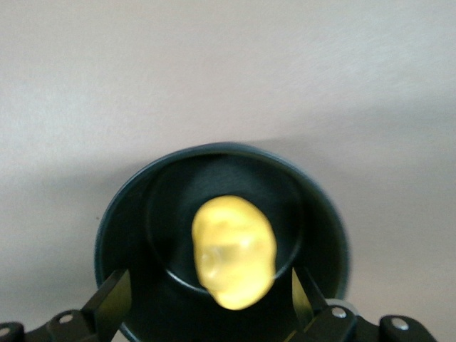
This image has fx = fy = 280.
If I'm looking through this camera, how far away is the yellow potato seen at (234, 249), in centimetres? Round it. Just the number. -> 21
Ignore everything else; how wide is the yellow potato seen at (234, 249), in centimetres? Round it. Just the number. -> 7
